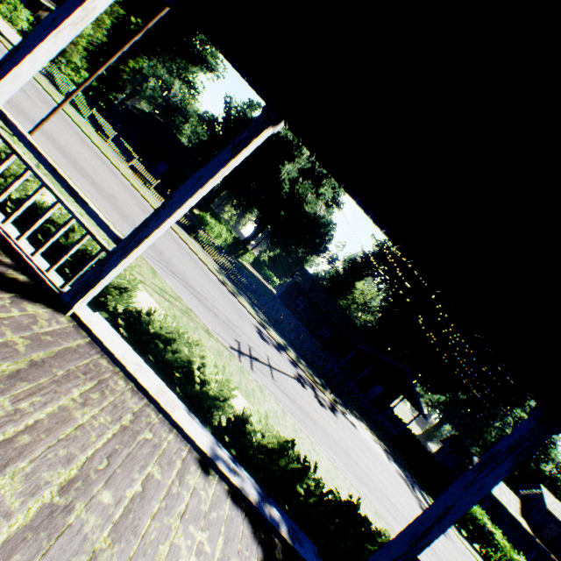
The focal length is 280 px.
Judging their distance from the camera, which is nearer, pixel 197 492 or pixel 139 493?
pixel 139 493

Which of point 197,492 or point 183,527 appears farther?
point 197,492

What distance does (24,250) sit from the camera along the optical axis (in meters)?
3.37

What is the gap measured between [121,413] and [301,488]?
14.3 feet

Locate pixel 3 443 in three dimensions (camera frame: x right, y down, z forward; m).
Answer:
(-1.91, 1.12, 1.93)

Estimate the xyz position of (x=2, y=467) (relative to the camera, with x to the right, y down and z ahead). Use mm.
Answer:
(-1819, 1223, 1833)

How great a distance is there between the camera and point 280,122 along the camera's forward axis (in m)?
3.38

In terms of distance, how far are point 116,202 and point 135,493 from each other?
1286cm

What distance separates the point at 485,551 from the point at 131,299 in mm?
33464

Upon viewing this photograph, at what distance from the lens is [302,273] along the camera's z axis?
3806 centimetres

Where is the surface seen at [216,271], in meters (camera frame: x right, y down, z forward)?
(-4.52, -0.65, 19.69)

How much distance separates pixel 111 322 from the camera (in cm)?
541

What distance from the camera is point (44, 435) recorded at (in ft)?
7.14

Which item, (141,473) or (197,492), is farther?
(197,492)

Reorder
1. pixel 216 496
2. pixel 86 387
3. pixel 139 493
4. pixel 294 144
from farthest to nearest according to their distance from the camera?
pixel 294 144 → pixel 216 496 → pixel 86 387 → pixel 139 493

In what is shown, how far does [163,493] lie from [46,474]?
1.05 m

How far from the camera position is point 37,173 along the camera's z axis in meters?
3.36

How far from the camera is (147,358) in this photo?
18.1 ft

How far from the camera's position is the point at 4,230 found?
11.0 feet

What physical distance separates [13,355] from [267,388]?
8.98 m

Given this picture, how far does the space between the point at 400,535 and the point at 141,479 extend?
3258 millimetres

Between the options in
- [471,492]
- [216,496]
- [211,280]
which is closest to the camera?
[216,496]

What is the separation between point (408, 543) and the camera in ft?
11.1
